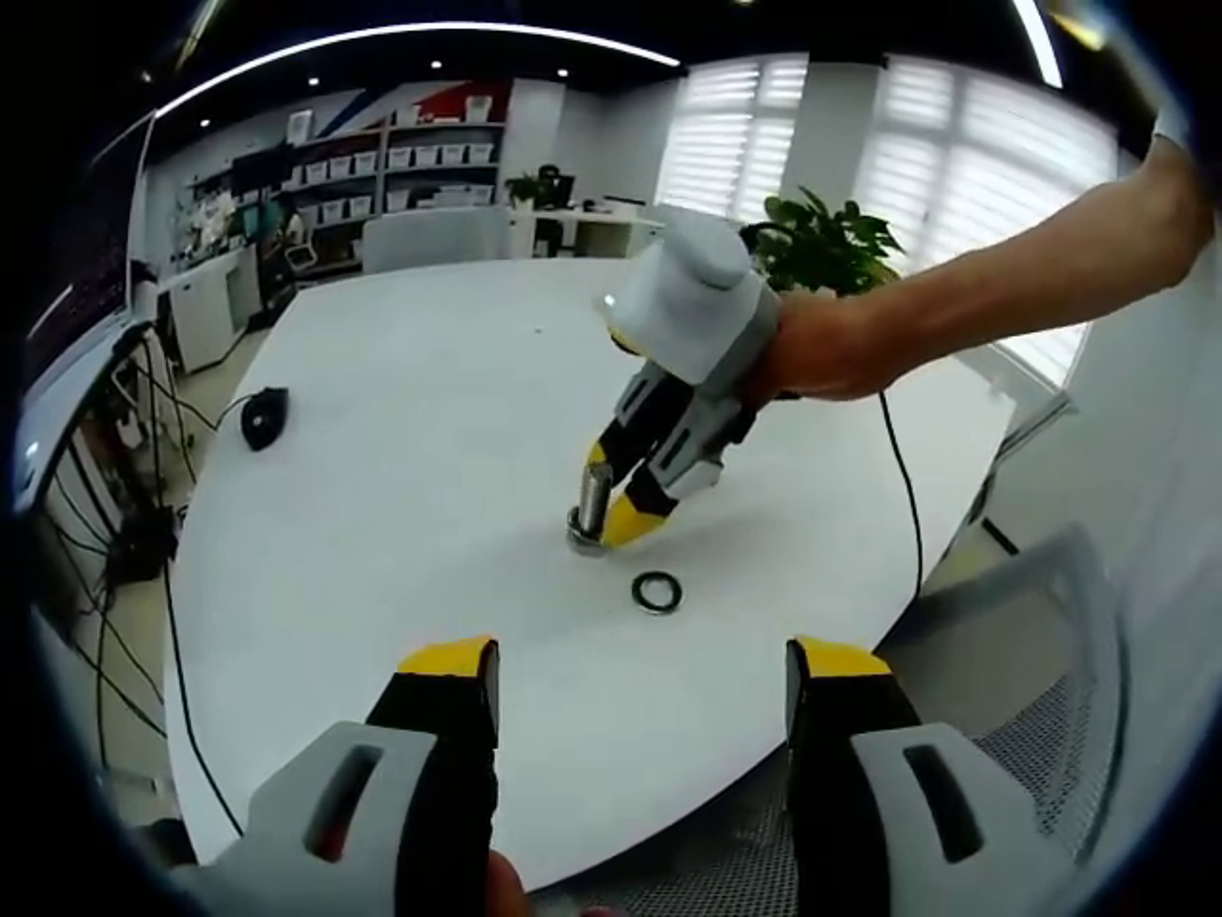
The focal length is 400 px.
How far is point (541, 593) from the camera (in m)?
0.253
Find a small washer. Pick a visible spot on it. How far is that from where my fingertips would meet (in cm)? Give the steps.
Where the fingertips would meet: pixel (642, 656), depth ~ 11.6 cm
Small washer: pixel (646, 577), depth ~ 27.6 cm
Forward = object depth - fingertip depth = 27.6 - 11.6 = 16.0 cm
Right of the fingertips ~ 0.7 cm
Down from the fingertips ~ 1.9 cm
Distance = sqrt(forward**2 + right**2 + down**2) = sqrt(16.0**2 + 0.7**2 + 1.9**2) = 16.1 cm
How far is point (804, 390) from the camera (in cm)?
20.5
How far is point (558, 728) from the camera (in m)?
0.185
